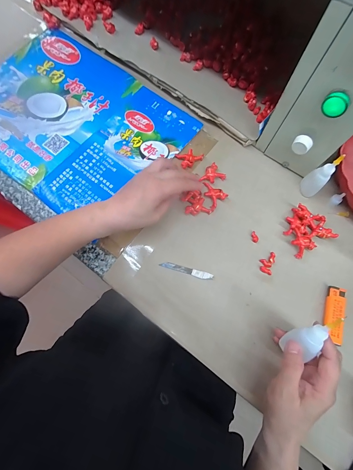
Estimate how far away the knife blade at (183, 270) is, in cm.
35.8
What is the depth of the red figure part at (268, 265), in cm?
36.5
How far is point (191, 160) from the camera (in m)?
0.403
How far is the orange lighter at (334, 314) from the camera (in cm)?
33.9
